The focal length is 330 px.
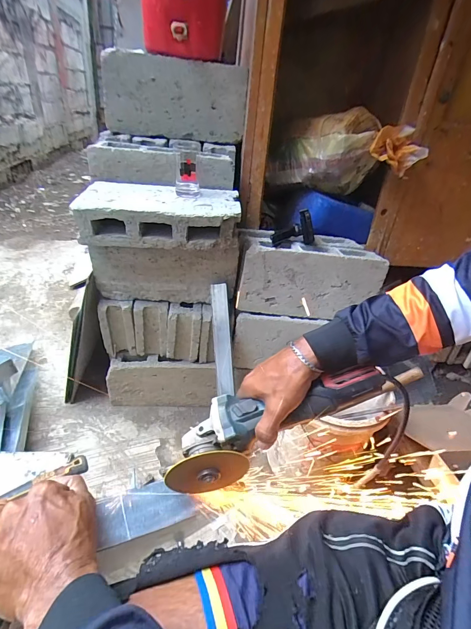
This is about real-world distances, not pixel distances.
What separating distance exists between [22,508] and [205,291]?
0.722 meters

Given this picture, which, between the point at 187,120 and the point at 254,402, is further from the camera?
the point at 187,120

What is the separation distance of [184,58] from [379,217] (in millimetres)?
731

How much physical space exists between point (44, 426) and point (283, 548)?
0.925 meters

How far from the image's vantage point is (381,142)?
920 millimetres

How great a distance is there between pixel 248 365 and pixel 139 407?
1.322 ft

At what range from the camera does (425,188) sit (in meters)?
1.032

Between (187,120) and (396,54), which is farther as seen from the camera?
(396,54)

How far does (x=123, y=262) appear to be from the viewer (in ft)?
2.900

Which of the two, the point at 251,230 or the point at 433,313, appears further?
the point at 251,230

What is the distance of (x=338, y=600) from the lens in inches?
11.34

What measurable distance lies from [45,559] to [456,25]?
4.308 ft

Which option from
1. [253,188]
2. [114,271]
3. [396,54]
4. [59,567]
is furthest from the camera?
[396,54]

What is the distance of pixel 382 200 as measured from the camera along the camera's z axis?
1.035 meters

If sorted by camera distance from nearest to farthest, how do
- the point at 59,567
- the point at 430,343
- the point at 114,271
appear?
the point at 59,567
the point at 430,343
the point at 114,271

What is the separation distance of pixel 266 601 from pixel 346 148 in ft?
3.264

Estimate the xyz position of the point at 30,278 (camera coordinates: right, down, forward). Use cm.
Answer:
(-109.1, -19.0, 173.6)

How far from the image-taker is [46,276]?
1767mm

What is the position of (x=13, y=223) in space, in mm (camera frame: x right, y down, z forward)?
(-1513, -624, 2225)

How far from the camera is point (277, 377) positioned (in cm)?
38.3

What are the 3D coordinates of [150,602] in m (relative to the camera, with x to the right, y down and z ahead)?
(-0.074, 0.252, 0.286)

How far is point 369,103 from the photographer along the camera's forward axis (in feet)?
4.110

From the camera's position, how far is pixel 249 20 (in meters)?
1.303
